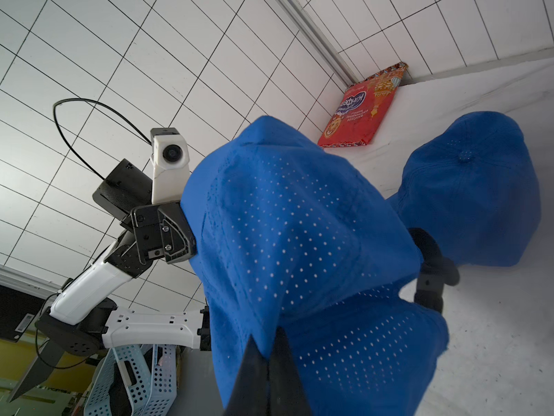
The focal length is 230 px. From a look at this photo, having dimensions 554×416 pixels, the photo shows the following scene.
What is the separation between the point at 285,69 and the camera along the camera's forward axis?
738 millimetres

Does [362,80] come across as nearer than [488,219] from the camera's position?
No

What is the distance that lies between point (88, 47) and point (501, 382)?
3.066 ft

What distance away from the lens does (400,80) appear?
0.63 m

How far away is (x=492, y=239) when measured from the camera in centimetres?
29.1

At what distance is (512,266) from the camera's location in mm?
298

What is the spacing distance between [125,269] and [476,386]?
513 millimetres

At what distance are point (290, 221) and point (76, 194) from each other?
767mm

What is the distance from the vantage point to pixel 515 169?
279mm

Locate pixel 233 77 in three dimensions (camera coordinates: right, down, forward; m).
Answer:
(-0.132, -0.362, 0.689)

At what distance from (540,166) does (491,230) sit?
0.435 feet

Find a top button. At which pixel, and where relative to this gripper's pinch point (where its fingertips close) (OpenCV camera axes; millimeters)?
(465, 156), offset (258, -115, 231)

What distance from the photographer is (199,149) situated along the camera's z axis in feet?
2.31

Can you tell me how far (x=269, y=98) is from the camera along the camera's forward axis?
745mm

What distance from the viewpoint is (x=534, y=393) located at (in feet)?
0.79

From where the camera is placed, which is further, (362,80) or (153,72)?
(362,80)

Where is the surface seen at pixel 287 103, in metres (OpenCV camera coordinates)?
(0.032, -0.322, 0.770)

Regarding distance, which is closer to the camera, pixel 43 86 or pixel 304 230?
pixel 304 230
